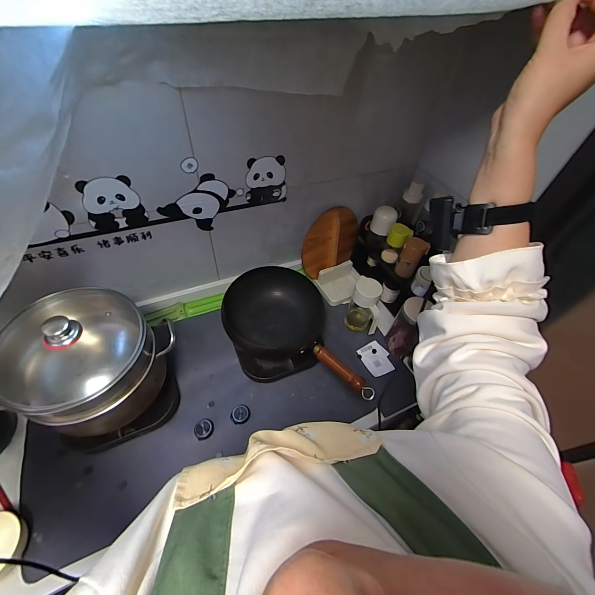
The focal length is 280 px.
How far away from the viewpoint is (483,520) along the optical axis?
0.655 feet

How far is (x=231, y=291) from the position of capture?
0.767m

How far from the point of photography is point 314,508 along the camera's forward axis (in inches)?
8.60

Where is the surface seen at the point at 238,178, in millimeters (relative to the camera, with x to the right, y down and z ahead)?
(-153, -311, 746)

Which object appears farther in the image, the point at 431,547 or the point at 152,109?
the point at 152,109

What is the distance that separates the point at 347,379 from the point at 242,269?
21.17 inches

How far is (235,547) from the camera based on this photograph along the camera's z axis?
225mm

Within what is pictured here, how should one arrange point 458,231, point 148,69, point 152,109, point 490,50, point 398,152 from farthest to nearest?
point 398,152 → point 490,50 → point 152,109 → point 148,69 → point 458,231

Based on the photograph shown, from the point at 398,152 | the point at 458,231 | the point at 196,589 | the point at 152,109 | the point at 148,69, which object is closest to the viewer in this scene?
the point at 196,589

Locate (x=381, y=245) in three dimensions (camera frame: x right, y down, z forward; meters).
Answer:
(0.298, -0.186, 1.004)

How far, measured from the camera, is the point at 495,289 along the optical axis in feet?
1.060

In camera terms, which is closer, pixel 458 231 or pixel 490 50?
pixel 458 231

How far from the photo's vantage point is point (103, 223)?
685mm

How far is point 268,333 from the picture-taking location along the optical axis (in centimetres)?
82.7

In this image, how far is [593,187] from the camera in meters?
0.635

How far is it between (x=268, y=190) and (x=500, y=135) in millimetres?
594

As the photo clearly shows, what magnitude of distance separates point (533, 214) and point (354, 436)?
2.417ft

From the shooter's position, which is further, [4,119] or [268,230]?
[268,230]

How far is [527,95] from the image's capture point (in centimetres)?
28.5

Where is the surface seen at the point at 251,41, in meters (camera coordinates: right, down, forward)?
(-0.079, -0.440, 0.492)

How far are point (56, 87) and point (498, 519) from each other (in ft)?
2.334

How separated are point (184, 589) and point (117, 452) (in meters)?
0.599

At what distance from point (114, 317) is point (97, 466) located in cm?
35.5
